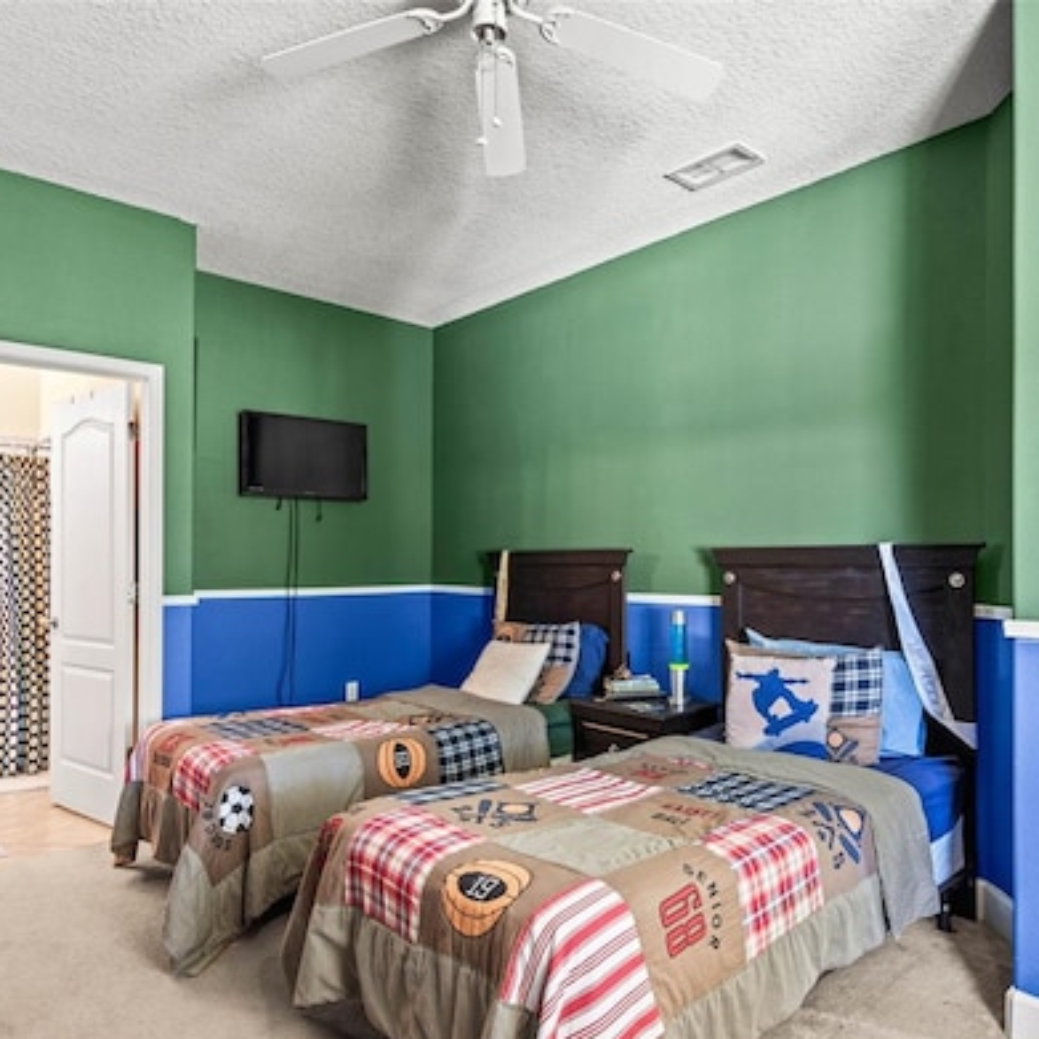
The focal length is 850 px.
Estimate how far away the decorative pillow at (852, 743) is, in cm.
292.4
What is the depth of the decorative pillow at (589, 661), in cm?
421.1
